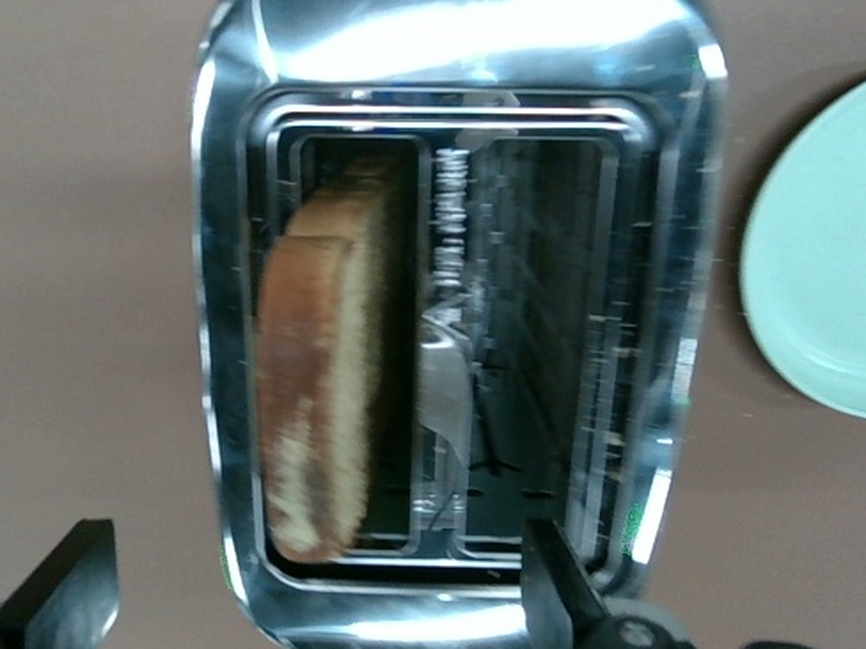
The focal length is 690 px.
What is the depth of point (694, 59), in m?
0.183
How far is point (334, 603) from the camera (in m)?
0.236
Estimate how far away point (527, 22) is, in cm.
17.9
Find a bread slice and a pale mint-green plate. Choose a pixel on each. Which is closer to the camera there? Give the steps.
Bread slice: pixel (329, 291), depth ~ 16.7 cm
Pale mint-green plate: pixel (833, 256), depth ~ 37.0 cm
Depths: 16.7 < 37.0
Closer: bread slice
